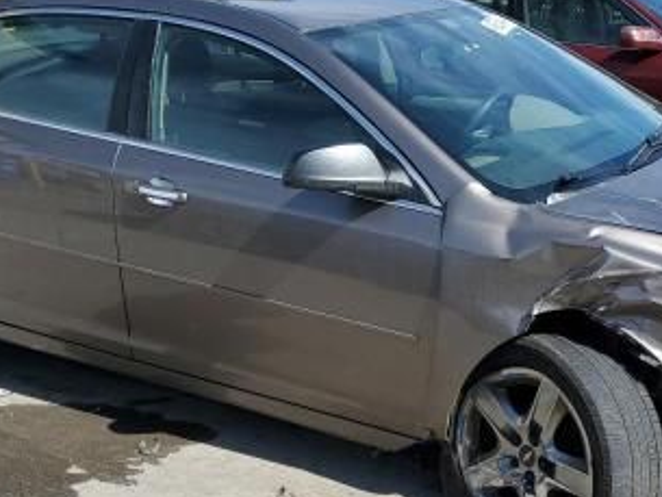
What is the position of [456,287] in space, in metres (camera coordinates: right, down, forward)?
(0.36, 0.11, 3.26)

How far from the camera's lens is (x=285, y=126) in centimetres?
366

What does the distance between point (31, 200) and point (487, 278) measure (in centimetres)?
180

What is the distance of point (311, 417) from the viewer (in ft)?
12.2

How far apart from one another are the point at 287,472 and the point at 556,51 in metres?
1.98

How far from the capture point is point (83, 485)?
3.89 metres

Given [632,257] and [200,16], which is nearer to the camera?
[632,257]

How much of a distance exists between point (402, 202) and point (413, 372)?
0.51m

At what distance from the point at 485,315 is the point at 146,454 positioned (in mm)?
1492

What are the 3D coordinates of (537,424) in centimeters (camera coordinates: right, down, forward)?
(59, 50, 322)

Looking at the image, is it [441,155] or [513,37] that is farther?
[513,37]

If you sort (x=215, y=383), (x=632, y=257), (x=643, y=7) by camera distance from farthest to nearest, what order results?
(x=643, y=7) > (x=215, y=383) > (x=632, y=257)

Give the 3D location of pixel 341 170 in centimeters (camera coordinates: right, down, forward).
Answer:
(3, -23, 328)

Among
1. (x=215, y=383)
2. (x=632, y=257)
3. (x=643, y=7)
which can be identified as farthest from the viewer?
(x=643, y=7)

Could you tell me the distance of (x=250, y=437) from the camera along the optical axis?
420 centimetres

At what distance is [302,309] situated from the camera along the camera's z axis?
11.7ft

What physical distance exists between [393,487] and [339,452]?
1.05 feet

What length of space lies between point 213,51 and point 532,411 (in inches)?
63.4

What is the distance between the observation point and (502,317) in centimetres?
321

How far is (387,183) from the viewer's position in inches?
132

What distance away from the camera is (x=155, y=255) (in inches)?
152

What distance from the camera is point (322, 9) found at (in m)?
4.00

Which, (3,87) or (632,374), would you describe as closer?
(632,374)
